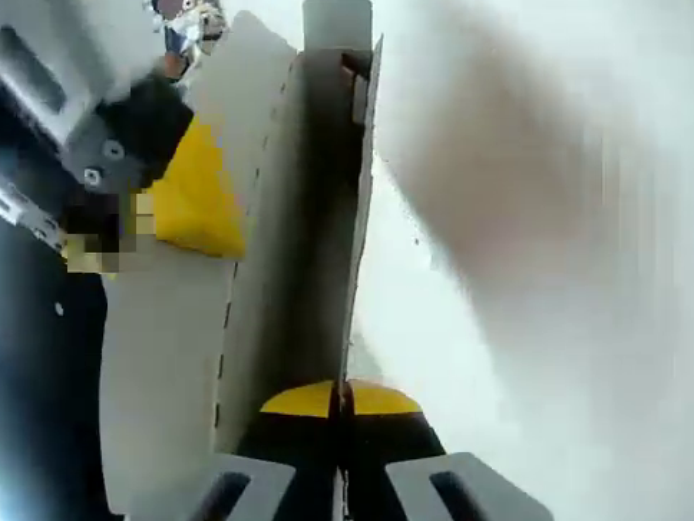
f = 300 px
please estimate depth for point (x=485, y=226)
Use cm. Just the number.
21.2
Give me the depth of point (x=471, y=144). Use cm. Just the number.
18.6
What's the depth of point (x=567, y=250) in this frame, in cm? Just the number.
14.6
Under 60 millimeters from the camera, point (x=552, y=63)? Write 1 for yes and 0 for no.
0
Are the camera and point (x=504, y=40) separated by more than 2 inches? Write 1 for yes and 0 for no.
1
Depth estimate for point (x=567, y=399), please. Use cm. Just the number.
18.4
